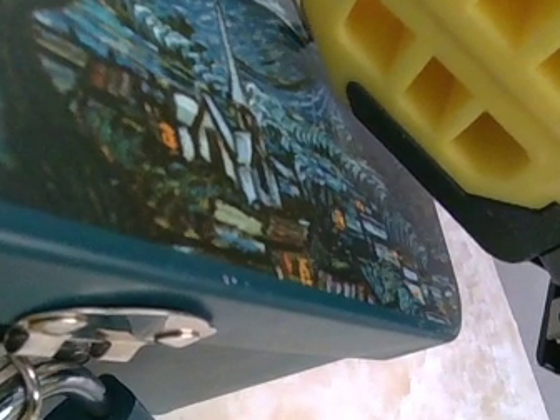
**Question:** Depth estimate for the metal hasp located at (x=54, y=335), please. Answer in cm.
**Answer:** 5.9 cm

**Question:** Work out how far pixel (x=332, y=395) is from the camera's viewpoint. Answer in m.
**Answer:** 0.229 m

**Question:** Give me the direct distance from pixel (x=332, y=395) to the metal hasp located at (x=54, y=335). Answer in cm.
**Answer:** 18.3 cm

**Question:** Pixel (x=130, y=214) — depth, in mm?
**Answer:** 53 mm

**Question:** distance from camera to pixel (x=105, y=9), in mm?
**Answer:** 61 mm

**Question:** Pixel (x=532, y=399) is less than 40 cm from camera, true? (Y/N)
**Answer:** N

